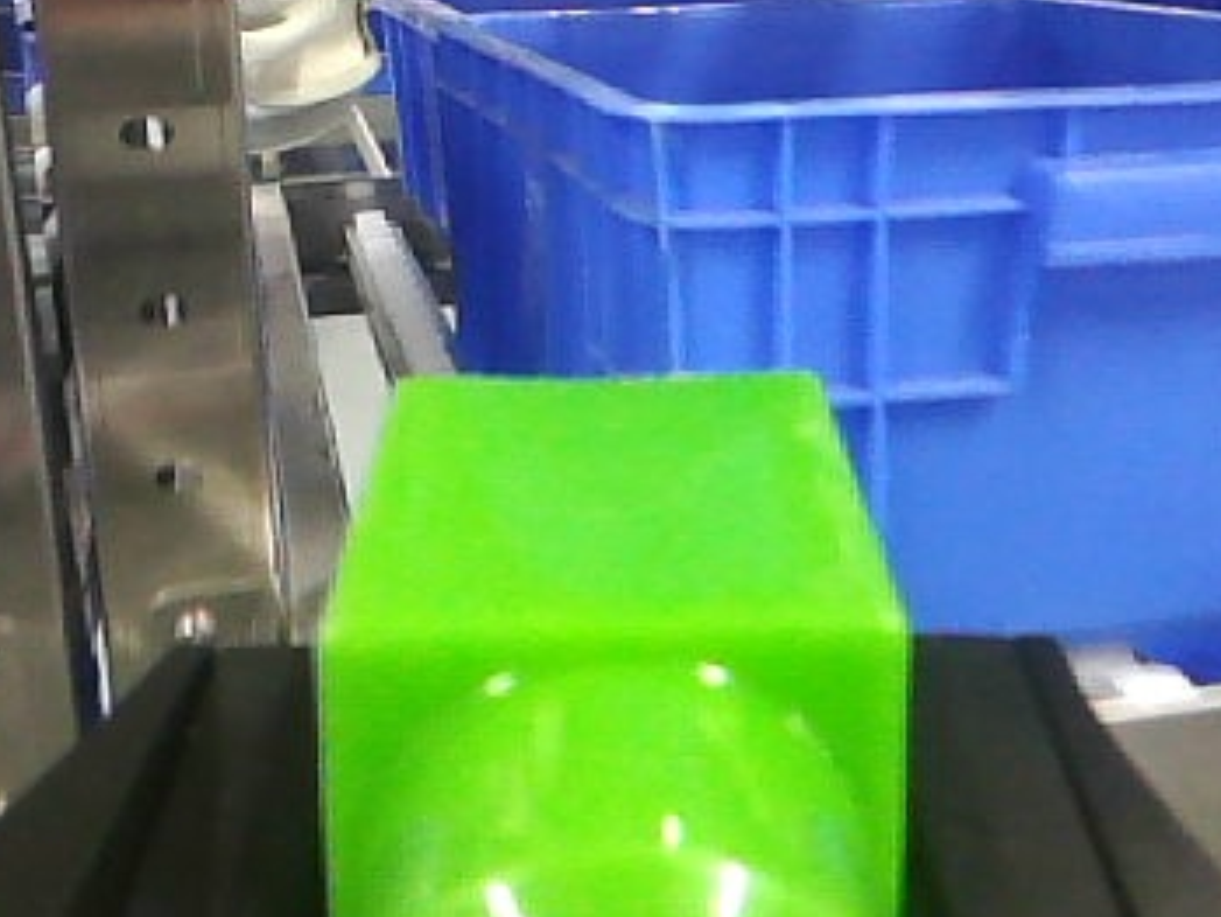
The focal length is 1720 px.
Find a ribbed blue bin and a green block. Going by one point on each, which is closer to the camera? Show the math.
Ribbed blue bin: at (1044, 236), depth ≈ 43.6 cm
Green block: at (613, 621), depth ≈ 8.8 cm
Depths: 8.8 < 43.6
Closer to the camera: green block
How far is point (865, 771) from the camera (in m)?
0.091
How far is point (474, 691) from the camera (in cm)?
8.8
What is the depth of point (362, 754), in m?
0.090
